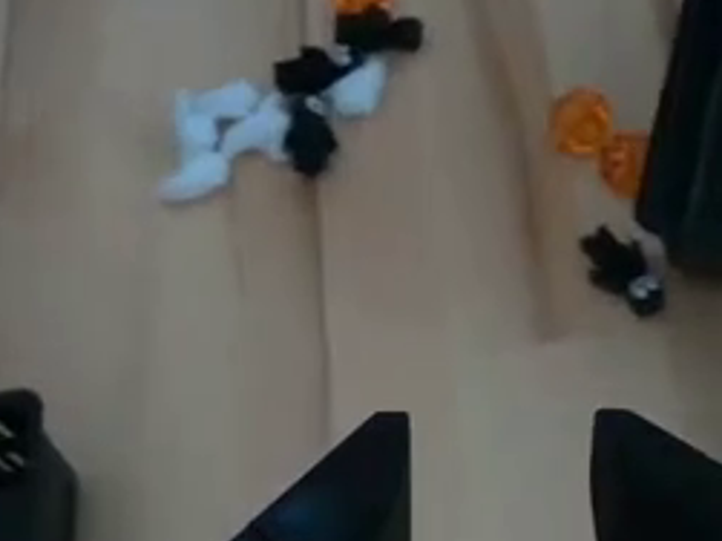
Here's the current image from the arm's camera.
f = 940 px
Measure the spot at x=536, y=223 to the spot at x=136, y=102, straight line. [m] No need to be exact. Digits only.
0.17
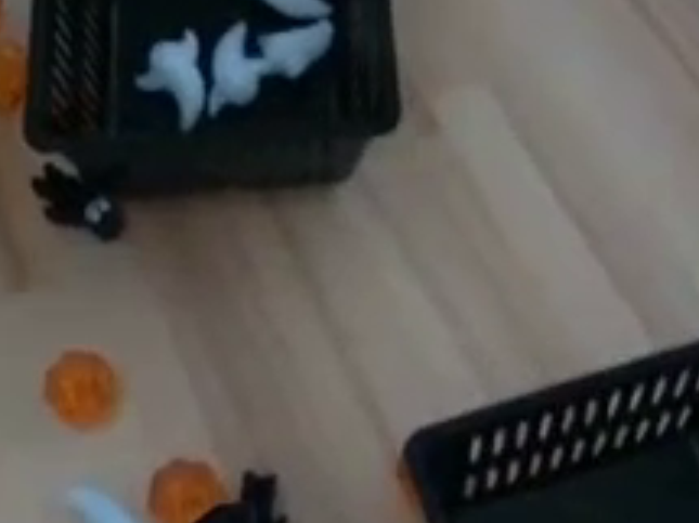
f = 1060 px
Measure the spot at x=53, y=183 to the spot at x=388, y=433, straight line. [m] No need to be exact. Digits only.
0.14
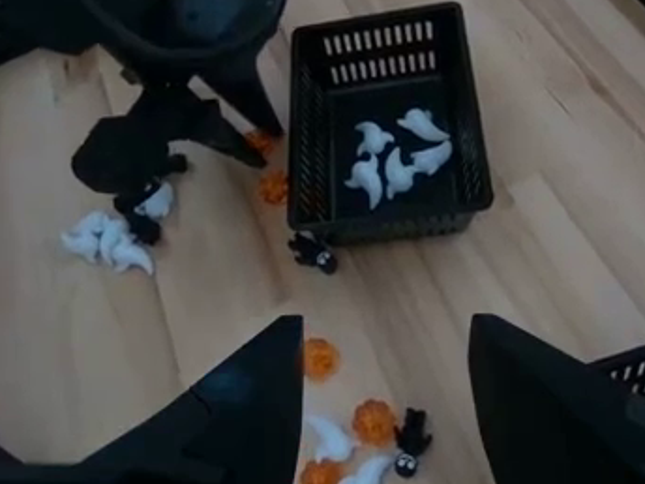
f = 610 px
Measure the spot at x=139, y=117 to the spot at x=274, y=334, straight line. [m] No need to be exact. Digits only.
0.29
